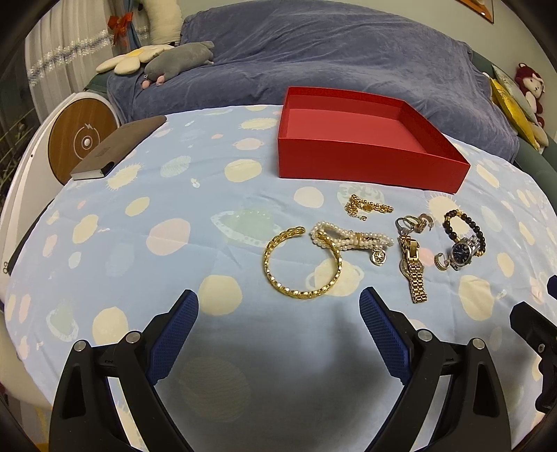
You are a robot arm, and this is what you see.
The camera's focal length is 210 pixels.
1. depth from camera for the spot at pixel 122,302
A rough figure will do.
0.14 metres
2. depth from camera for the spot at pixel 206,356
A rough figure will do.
0.12 metres
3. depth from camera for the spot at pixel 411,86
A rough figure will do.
0.67 metres
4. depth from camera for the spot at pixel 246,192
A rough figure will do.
0.22 metres
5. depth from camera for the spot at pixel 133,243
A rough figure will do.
0.18 metres
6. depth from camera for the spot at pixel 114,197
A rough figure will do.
0.23 metres
